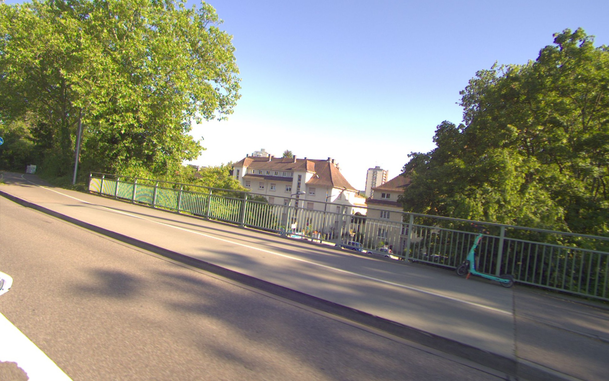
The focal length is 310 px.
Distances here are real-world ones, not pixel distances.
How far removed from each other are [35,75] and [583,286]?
111 ft

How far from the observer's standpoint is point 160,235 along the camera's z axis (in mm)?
8320

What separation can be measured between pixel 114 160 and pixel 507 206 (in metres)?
21.8

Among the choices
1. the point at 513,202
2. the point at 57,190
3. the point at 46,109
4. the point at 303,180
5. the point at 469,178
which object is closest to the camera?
the point at 513,202

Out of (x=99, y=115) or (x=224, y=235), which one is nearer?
(x=224, y=235)

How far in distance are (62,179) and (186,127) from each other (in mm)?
12529

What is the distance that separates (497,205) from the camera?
813cm

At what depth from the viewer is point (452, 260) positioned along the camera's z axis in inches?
310

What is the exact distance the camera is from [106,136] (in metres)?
18.3

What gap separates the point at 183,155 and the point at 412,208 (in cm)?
1434

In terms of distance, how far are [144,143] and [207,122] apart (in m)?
5.48

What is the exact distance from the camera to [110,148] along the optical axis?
19.4 meters

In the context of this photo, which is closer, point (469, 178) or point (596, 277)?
point (596, 277)

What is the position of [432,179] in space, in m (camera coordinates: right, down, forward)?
(6.04, -0.92, 14.99)

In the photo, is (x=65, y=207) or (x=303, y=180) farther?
(x=303, y=180)

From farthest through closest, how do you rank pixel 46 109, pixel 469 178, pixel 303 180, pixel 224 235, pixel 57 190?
pixel 303 180
pixel 46 109
pixel 57 190
pixel 469 178
pixel 224 235

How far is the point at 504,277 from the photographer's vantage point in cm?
679

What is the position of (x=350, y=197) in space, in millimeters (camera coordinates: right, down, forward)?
(9439, -280, 67122)

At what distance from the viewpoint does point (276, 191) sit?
67.6m

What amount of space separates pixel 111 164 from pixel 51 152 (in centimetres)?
2200

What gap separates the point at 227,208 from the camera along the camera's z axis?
17664 millimetres

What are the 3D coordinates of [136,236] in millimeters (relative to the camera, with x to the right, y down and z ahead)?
(-4225, 893, 7796)

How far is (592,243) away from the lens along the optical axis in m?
7.72
